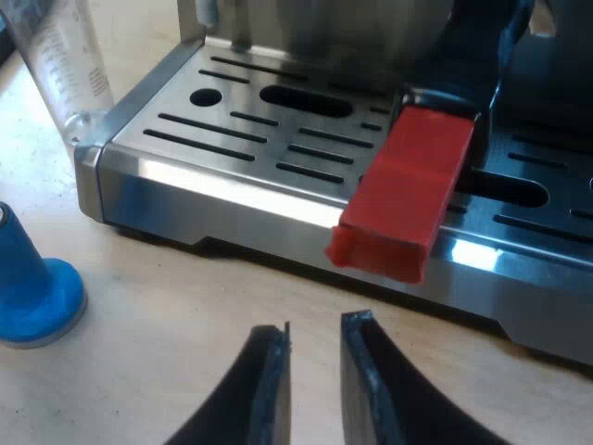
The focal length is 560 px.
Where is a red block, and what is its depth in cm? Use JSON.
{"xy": [403, 199], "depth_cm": 13.1}
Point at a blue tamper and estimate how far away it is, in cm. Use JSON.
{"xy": [32, 287], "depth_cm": 27.7}
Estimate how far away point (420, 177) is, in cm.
13.6
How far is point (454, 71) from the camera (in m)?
0.155
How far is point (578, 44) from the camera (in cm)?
29.1
